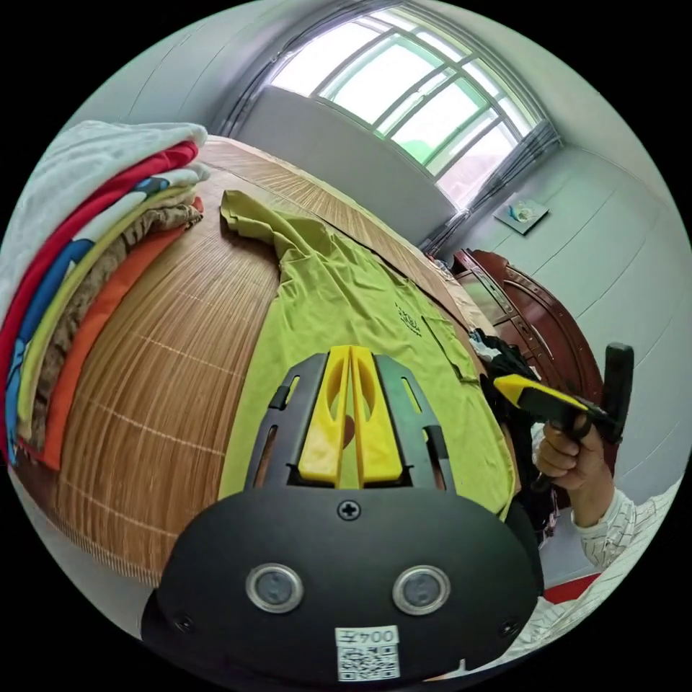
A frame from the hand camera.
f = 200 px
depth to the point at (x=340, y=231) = 22.0 in.
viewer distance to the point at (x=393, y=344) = 13.9 in.
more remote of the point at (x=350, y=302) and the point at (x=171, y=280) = The point at (x=350, y=302).
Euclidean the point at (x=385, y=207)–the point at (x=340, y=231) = 68.2 in.
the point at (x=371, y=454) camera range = 2.6 in.
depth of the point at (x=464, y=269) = 65.2 in.
